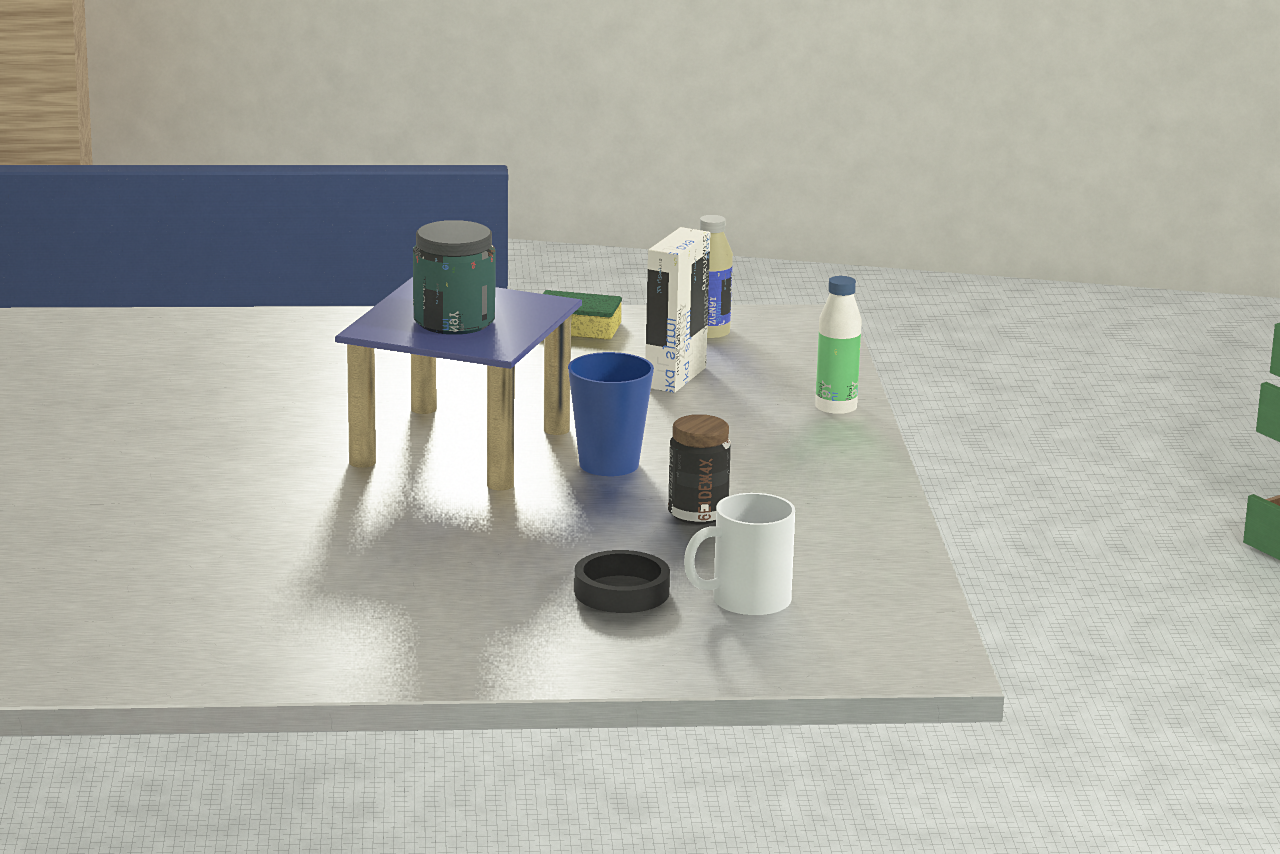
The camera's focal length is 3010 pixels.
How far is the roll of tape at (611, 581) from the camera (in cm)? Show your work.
Physical size: about 9.2 cm
Opposite edges: (574, 581), (669, 581)
Size in the image = 669 - 574 = 95 px
Distance from the camera = focal length * physical size / size in the image = 3010 * 9.2 / 95 = 291.5 cm
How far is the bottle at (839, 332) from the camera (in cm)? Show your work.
Physical size: about 15.7 cm
Opposite edges: (835, 412), (842, 276)
Size in the image = sqrt((842 - 835)^2 + (412 - 276)^2) = 136 px
Distance from the camera = focal length * physical size / size in the image = 3010 * 15.7 / 136 = 347.5 cm
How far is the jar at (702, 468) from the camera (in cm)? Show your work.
Physical size: about 6.1 cm
Opposite edges: (669, 468), (729, 469)
Size in the image = sqrt((729 - 669)^2 + (469 - 468)^2) = 60 px
Distance from the camera = focal length * physical size / size in the image = 3010 * 6.1 / 60 = 306.0 cm
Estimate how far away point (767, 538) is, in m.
2.874
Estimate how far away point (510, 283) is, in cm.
558.9
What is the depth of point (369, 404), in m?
3.192
